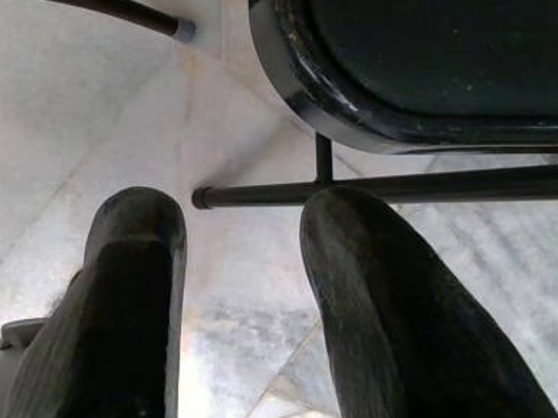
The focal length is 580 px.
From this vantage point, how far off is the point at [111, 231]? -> 7.8 centimetres.
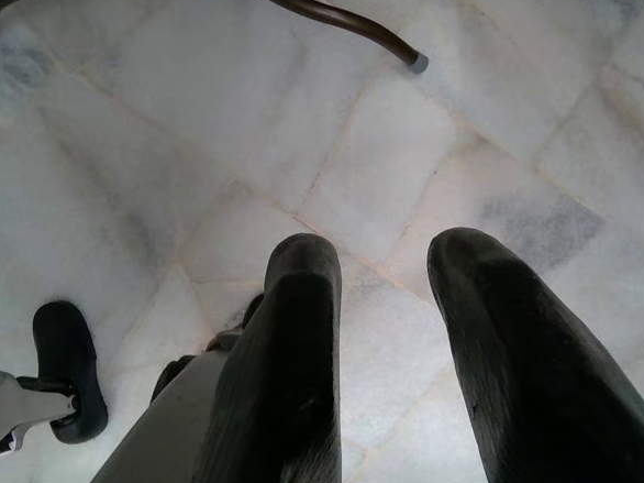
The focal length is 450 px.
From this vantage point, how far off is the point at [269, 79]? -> 61.7 centimetres.
